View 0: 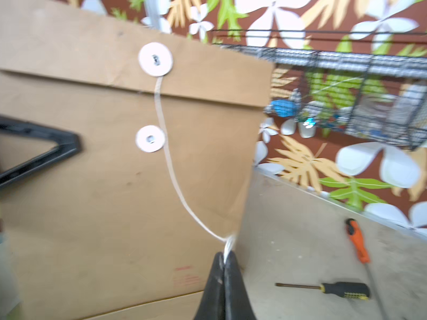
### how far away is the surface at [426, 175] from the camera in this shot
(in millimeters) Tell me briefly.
It's about 424 mm away.

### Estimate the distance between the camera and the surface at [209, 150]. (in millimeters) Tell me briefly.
Looks like 192 mm.

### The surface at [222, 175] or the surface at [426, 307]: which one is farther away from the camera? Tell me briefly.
It's the surface at [426, 307].

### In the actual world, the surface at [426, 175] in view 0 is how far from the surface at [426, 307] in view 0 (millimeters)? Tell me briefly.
The distance is about 277 mm.

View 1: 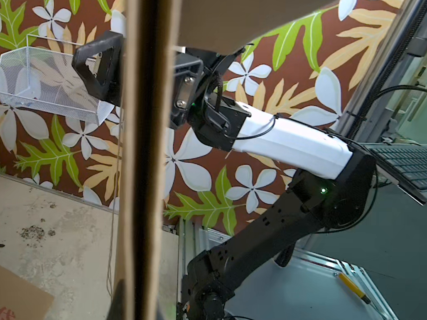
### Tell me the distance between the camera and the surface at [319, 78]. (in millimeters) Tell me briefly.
Estimated at 734 mm.

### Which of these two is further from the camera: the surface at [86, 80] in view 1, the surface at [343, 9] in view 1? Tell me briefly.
That would be the surface at [343, 9] in view 1.

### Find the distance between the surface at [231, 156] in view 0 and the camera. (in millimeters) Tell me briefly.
201 mm or so.

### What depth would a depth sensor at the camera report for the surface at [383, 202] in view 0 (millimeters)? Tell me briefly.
Roughly 511 mm from the viewpoint.

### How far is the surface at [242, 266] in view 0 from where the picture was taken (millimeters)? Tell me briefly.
The depth is 437 mm.

